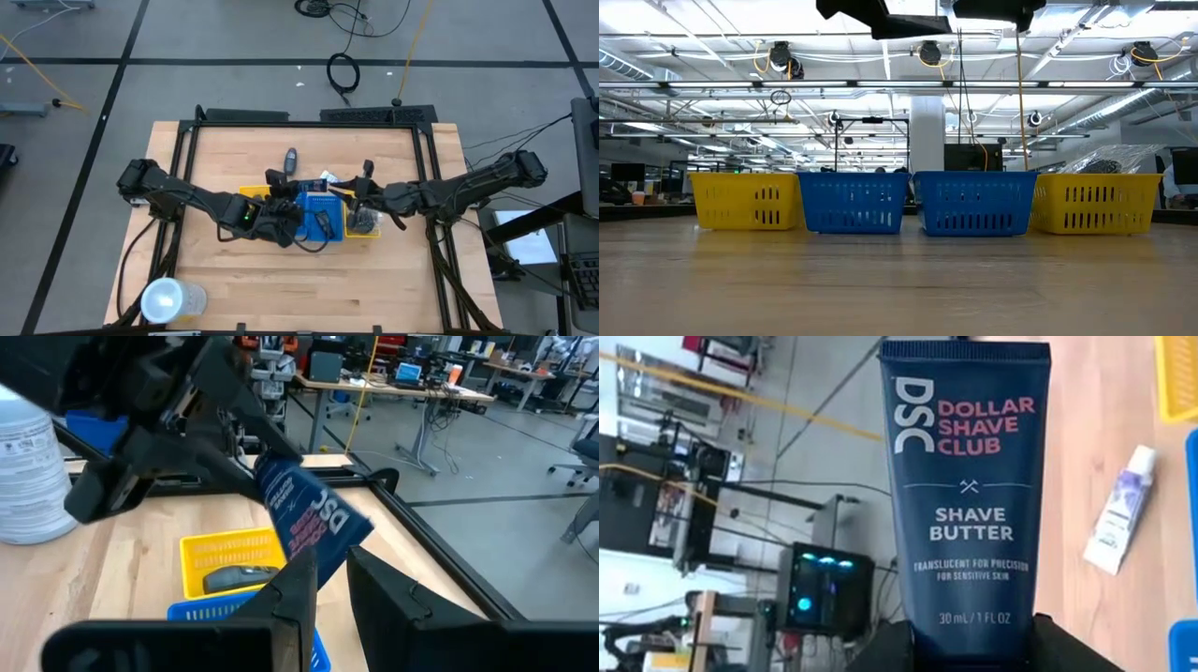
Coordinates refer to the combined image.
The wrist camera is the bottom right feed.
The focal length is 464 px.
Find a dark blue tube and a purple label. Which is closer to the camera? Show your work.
Dark blue tube: at (965, 506), depth: about 10.5 cm
Purple label: at (1119, 510), depth: about 36.2 cm
Comparison: 10.5 < 36.2
Closer: dark blue tube
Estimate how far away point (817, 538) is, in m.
3.354
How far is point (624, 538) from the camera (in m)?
2.543
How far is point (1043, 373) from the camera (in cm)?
11.8
